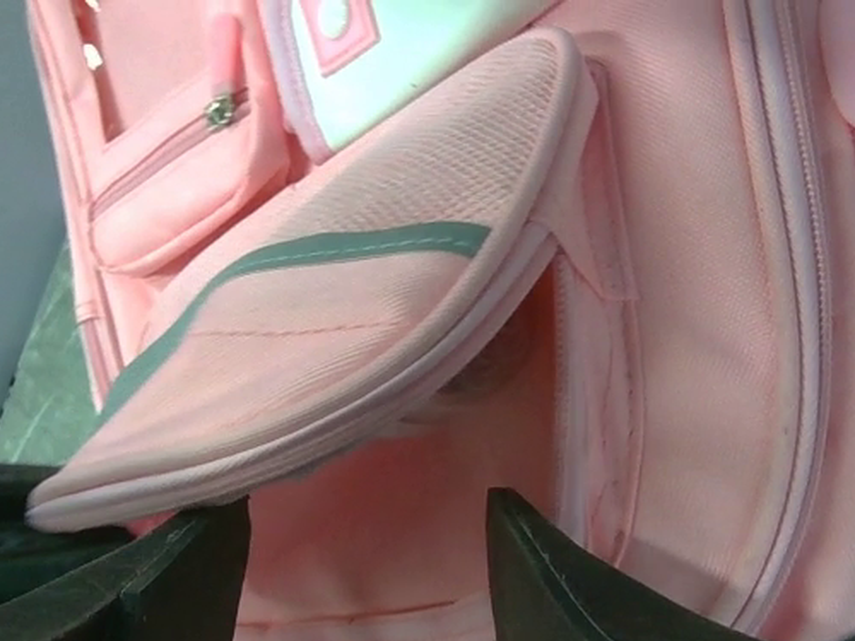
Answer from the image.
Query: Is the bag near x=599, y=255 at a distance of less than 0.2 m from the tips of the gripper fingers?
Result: Yes
